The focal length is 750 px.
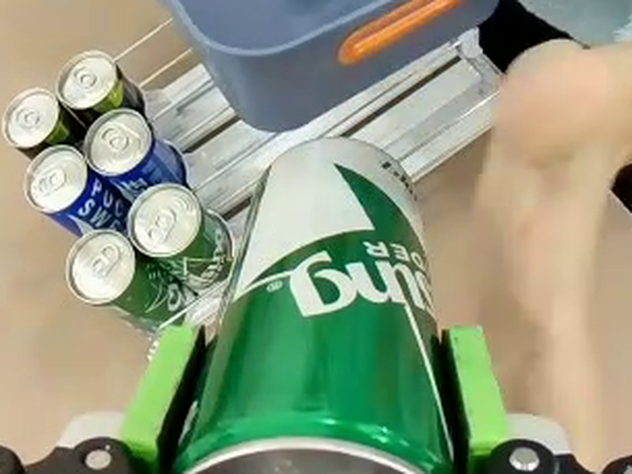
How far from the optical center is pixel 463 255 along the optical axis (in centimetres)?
59.3

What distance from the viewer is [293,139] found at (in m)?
0.64

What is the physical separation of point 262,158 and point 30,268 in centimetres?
24.0

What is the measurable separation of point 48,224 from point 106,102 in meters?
0.17

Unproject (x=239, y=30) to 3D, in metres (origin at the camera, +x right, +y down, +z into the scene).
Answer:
(-0.044, -0.117, 0.410)

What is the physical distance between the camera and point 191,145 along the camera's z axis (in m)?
0.66

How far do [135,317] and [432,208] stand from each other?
0.829ft

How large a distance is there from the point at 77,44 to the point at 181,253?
0.35 m

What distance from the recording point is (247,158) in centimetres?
64.5

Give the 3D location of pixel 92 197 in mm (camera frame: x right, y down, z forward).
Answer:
(-162, -27, 523)

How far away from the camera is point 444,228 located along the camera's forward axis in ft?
1.98

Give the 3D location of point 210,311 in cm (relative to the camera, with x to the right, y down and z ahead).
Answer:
(-8.6, 6.2, 60.5)

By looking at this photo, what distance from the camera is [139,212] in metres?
0.50

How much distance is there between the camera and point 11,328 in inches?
25.30

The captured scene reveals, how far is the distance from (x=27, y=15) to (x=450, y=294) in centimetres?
53.6

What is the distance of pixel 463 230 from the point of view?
59.9 cm

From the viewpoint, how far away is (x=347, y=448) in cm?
10.3

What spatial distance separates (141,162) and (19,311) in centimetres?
23.4
